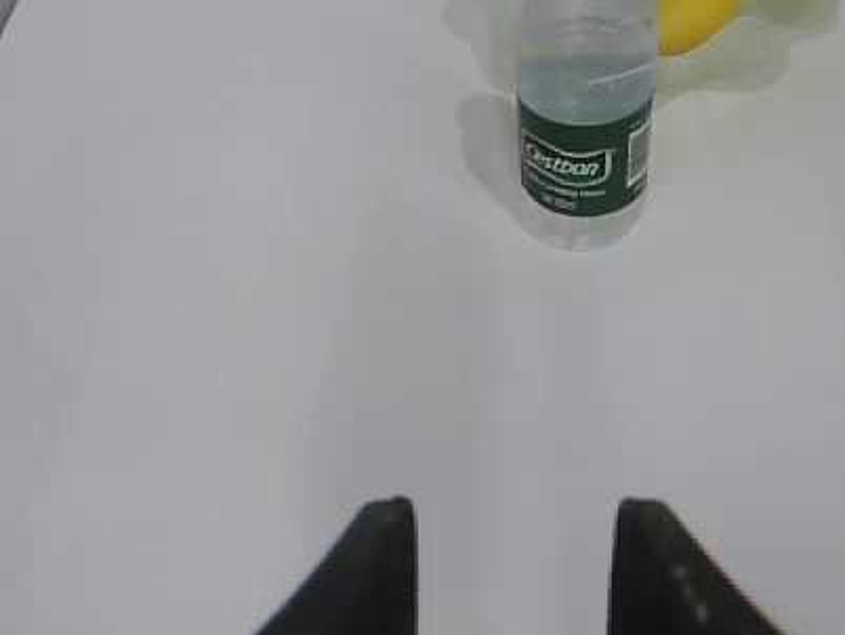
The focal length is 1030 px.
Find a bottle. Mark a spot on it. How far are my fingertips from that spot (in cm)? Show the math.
Where the fingertips would meet: pixel (507, 570), depth ≈ 12.0 cm
Bottle: pixel (587, 36), depth ≈ 39.8 cm
Ahead = object depth − fingertip depth = 39.8 − 12.0 = 27.8 cm
Right of the fingertips ≈ 3.6 cm
Down from the fingertips ≈ -13.2 cm
Total distance = √(ahead² + right² + down²) = √(27.8² + 3.6² + (-13.2)²) = 31.0 cm
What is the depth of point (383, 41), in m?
0.59
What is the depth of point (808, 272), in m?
0.46
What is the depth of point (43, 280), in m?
0.48
